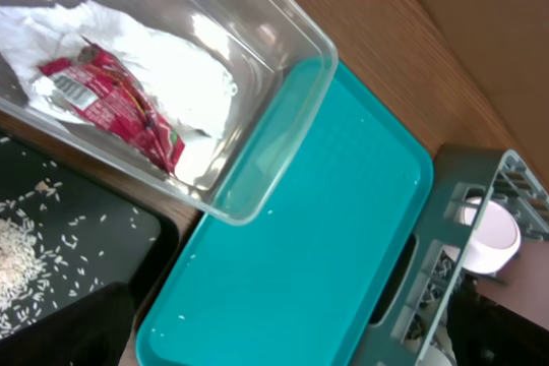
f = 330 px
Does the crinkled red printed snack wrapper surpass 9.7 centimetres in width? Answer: No.
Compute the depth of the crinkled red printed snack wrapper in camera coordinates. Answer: About 25.1 centimetres.
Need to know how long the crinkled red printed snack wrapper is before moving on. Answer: About 12.1 centimetres.
